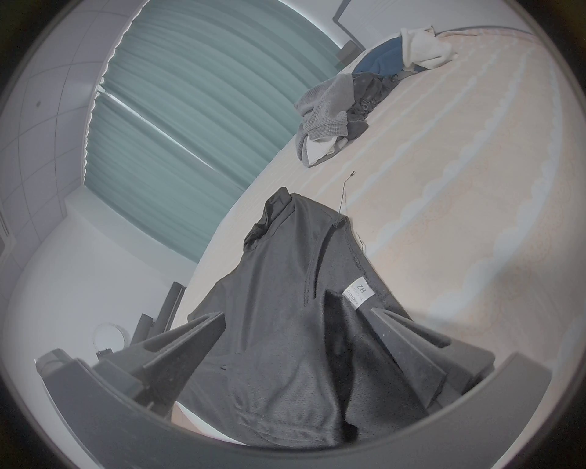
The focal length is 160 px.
Question: Quick one: depth of point (218, 307)?
Answer: The distance from the camera to point (218, 307) comes out to 32.0 centimeters.

Question: what depth is point (162, 245) at
Answer: The photo places point (162, 245) at a depth of 205.9 centimeters.

Question: Compute the depth of point (359, 287) in camera coordinates.
Answer: The camera depth at point (359, 287) is 12.0 centimeters.

Question: Please determine how far apart point (359, 287) and point (218, 307) are.
Answer: Point (359, 287) and point (218, 307) are 32.2 centimeters apart.

Question: So which is further, point (172, 195) or point (438, 234)?
Answer: Of point (172, 195) and point (438, 234), the more distant from the viewpoint is point (172, 195).

